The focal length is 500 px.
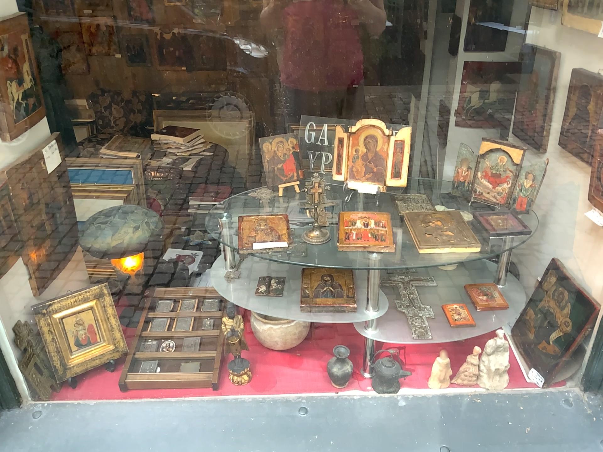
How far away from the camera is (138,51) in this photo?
90cm

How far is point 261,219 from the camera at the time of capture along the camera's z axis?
132cm

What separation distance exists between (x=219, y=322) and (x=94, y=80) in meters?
0.87

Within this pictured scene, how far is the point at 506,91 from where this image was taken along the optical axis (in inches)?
36.7

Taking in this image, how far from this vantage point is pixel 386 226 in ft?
4.16

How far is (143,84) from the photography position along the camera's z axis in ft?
3.03

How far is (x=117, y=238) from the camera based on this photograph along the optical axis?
143 centimetres

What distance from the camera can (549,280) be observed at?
4.54 feet

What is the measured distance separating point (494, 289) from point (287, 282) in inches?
23.1

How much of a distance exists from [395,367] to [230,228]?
23.5 inches

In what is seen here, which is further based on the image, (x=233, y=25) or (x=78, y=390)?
(x=78, y=390)

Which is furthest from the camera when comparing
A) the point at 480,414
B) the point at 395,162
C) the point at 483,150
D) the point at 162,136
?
the point at 483,150

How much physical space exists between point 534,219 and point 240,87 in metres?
0.98

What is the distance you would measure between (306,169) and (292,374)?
63 cm

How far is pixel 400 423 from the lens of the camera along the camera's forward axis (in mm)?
1210

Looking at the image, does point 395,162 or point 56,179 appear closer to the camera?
point 395,162

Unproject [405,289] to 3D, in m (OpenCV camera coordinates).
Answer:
(0.32, 0.19, 1.48)

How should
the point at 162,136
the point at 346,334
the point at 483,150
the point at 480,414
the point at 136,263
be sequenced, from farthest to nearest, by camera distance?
1. the point at 346,334
2. the point at 136,263
3. the point at 483,150
4. the point at 480,414
5. the point at 162,136

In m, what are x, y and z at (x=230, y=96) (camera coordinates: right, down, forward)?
(-0.12, -0.24, 0.93)

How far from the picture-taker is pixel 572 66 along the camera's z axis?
4.24 ft

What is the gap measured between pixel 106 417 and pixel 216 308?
1.56 feet

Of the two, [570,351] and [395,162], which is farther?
[570,351]

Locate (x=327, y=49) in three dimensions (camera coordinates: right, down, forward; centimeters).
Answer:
(6, -31, 89)
